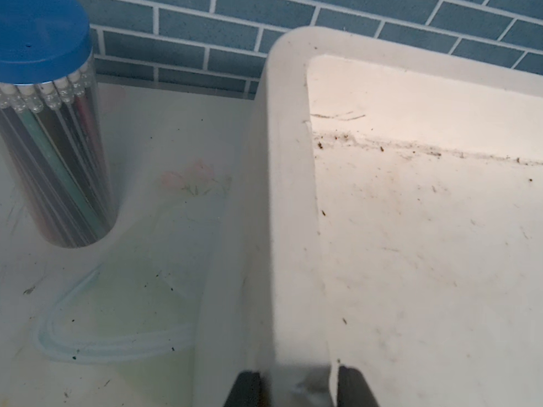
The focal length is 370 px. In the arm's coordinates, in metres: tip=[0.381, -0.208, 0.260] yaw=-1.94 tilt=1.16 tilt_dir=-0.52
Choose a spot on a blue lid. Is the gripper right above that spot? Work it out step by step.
Blue lid: pixel (14, 27)
Spot straight below the gripper: (298, 375)
Gap right in the picture ≈ -0.142 m
Gap up in the picture ≈ 0.159 m
Picture right, in the arm's axes = (cos(yaw), sin(yaw)) = (cos(-1.94), sin(-1.94)) = (-0.361, -0.933)
Picture up, in the arm's axes = (-sin(yaw), cos(yaw)) = (0.933, -0.361)
Move = gap right × picture right + gap up × picture up = -0.142 × (-0.361, -0.933) + 0.159 × (0.933, -0.361) = (0.200, 0.075) m
Goal = tip + move = (0.381, -0.208) + (0.200, 0.075) = (0.581, -0.133) m
Length of the move = √(0.200² + 0.075²) = 0.214 m
Lined up (within 0.02 m)? 0.214 ≥ 0.02, so no
